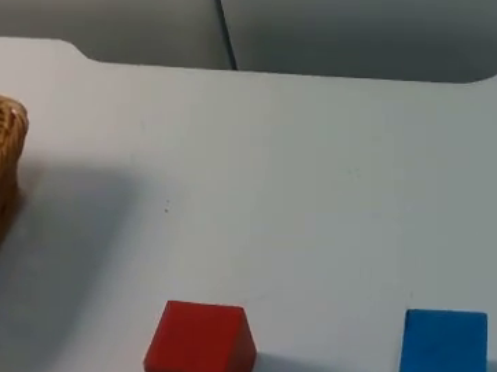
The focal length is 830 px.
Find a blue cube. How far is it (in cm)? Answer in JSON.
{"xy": [444, 361], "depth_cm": 47.5}
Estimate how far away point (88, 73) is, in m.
0.760
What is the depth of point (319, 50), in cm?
77.6
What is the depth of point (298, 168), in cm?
66.0
